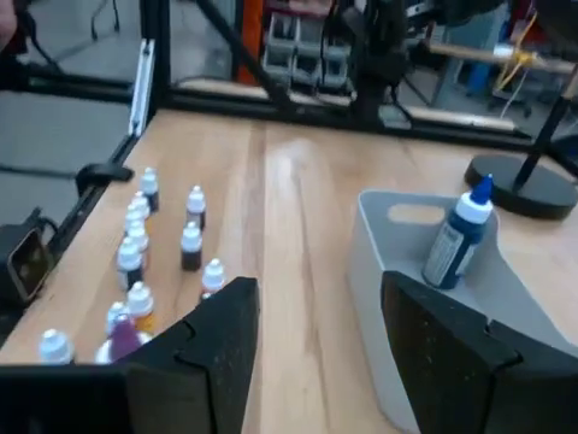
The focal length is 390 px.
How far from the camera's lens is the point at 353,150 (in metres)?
0.637

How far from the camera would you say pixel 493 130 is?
0.764 m

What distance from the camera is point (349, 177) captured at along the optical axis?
55.7cm

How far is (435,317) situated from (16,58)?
762 millimetres

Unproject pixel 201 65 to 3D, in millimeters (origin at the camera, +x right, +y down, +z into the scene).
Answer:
(-641, -1109, 2866)

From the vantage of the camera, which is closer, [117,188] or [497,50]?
[117,188]

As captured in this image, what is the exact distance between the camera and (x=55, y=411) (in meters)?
0.036

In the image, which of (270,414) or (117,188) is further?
(117,188)

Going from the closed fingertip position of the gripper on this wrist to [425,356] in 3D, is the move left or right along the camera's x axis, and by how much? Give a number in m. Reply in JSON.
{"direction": "right", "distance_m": 0.019}

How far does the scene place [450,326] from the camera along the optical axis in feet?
0.240

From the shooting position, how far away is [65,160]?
1979mm

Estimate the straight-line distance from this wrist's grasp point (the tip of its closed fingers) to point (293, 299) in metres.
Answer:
0.249

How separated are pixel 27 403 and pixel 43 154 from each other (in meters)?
2.350

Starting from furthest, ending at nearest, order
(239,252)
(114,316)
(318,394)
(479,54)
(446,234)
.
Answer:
(479,54), (239,252), (446,234), (318,394), (114,316)

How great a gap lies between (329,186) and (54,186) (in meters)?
1.706

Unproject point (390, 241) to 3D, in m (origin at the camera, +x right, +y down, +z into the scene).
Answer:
(0.102, 0.025, 0.395)

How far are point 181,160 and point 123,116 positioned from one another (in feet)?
0.664

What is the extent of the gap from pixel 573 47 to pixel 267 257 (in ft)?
1.472

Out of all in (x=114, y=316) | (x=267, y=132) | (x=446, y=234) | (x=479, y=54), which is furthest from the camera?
(x=479, y=54)

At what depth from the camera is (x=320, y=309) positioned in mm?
347

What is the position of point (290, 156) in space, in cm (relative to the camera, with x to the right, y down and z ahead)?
(0.3, -9.1, 58.9)

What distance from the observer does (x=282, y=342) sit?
31.2 centimetres

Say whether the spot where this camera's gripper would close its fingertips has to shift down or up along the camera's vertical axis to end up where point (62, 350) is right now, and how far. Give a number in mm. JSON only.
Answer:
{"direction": "down", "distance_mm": 63}

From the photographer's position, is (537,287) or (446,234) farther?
(537,287)

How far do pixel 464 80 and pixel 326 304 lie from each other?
4223 mm

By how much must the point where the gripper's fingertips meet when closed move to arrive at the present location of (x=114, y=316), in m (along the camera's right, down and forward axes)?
(-0.125, 0.047, 0.149)

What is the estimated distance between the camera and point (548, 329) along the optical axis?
288mm
